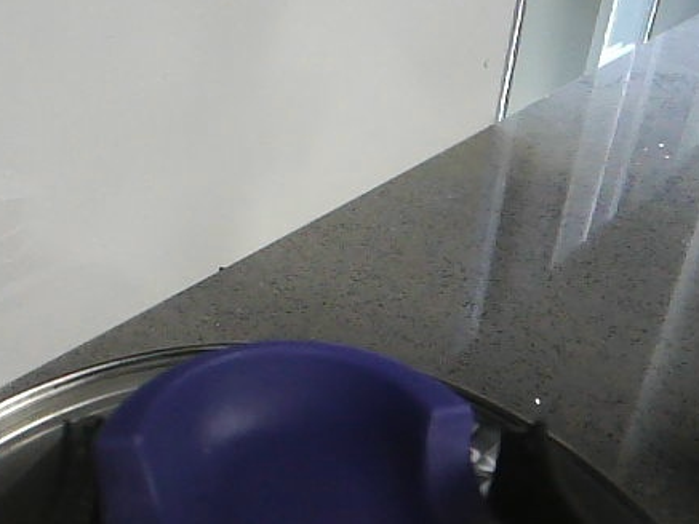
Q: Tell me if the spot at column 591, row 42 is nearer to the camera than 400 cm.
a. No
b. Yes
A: b
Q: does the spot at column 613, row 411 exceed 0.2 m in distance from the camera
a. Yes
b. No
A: a
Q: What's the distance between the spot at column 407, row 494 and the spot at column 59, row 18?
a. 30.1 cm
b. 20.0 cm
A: a
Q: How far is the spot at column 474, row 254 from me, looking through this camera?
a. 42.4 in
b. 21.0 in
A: b
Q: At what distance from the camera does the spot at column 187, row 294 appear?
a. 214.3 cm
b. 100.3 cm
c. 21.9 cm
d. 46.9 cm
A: d
